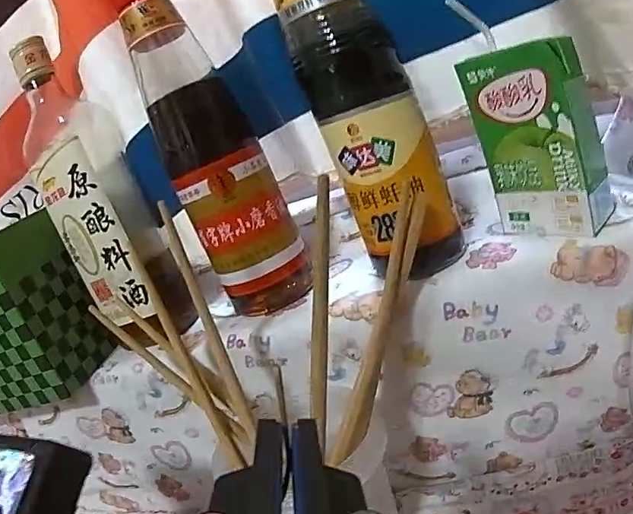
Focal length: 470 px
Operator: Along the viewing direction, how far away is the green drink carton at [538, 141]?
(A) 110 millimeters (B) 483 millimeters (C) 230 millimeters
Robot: C
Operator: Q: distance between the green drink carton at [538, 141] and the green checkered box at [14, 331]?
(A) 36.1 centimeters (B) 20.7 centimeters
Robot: A
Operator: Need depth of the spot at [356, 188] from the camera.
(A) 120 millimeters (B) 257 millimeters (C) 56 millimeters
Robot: B
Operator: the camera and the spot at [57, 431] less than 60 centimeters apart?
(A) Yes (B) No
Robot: A
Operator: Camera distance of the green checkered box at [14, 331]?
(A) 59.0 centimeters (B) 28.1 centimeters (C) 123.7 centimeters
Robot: B
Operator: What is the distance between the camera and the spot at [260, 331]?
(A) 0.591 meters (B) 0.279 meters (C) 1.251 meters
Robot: B
